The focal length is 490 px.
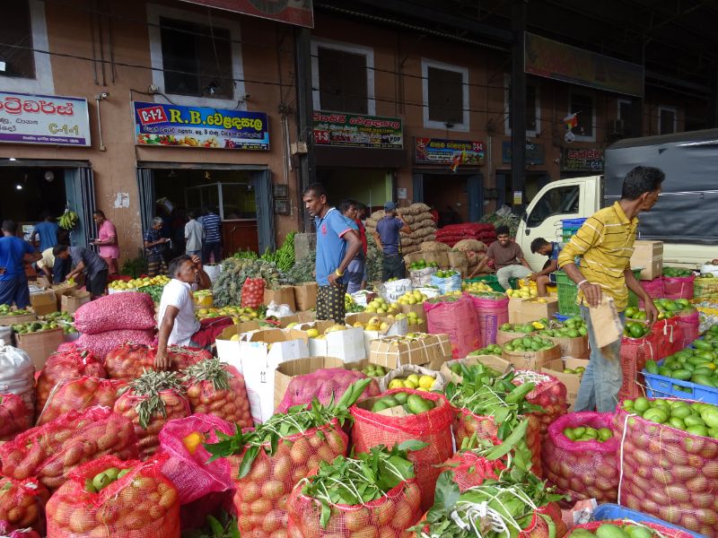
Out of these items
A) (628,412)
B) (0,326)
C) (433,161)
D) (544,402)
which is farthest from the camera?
(433,161)

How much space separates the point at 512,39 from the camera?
47.1ft

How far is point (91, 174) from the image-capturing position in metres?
9.81

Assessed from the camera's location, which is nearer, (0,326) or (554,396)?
(554,396)

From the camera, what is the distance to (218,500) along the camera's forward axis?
2629mm

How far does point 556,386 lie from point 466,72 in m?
15.0

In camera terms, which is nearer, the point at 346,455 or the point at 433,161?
the point at 346,455

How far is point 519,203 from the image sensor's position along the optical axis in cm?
1462

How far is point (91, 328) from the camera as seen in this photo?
4230mm

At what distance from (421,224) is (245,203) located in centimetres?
460

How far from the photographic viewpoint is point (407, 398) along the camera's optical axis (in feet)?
7.93

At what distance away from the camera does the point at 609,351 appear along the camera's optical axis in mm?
3275

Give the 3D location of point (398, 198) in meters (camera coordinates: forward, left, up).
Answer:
(14.20, -1.13, 2.04)

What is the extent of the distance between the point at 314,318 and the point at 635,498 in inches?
143

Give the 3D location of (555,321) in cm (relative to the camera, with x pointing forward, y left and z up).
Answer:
(550, -220, -59)

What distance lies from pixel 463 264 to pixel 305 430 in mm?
8510

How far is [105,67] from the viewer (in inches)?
395

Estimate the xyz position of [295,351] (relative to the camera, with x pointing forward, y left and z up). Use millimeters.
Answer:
(3521, 455, -590)

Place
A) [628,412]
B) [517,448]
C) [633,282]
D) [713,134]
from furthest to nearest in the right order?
[713,134] > [633,282] > [628,412] > [517,448]

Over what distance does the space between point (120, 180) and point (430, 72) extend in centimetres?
967

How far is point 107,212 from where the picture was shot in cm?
1013

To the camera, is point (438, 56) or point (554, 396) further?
point (438, 56)

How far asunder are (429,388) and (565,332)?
2341 millimetres
